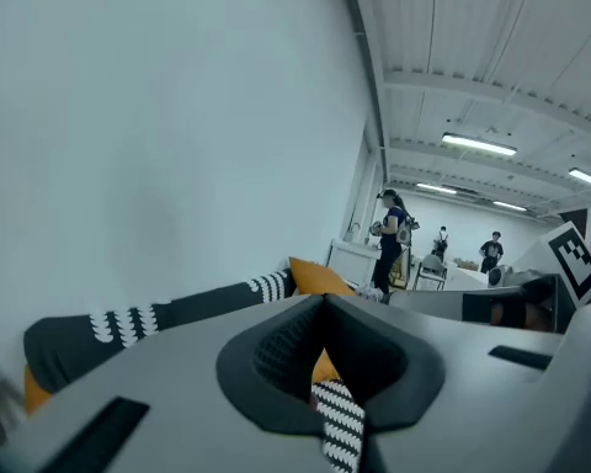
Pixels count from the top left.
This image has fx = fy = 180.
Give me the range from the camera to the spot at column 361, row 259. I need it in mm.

About 1845 millimetres.

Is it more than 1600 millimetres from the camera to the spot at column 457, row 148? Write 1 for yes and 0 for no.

1

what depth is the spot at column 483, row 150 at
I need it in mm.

About 2258 millimetres.

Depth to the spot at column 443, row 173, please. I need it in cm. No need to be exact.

About 398 centimetres.

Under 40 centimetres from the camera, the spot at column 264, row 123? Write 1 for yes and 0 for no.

0

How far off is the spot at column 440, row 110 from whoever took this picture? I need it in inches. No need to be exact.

About 72 inches.

